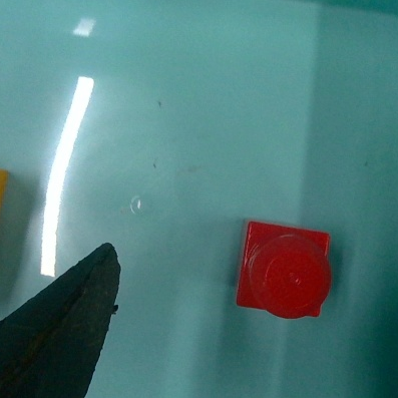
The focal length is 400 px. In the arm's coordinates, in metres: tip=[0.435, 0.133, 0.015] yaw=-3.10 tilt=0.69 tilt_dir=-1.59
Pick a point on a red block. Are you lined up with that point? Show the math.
Red block: at (285, 269)
Where the gripper would land if it went straight down: (268, 253)
Offset right in the picture: about 0.006 m
Offset up in the picture: about -0.005 m
Picture right, in the arm's axes = (cos(yaw), sin(yaw)) = (cos(-3.10), sin(-3.10)) = (-0.999, -0.042)
Picture up, in the arm's axes = (-sin(yaw), cos(yaw)) = (0.042, -0.999)
Move = offset right * picture right + offset up * picture up = 0.006 * (-0.999, -0.042) + (-0.005) * (0.042, -0.999) = (-0.006, 0.005) m
New position = tip + move = (0.435, 0.133) + (-0.006, 0.005) = (0.429, 0.138) m
Length of the move = sqrt((-0.006)^2 + 0.005^2) = 0.008 m
Lined up (within 0.02 m)? 0.008 < 0.02, so yes
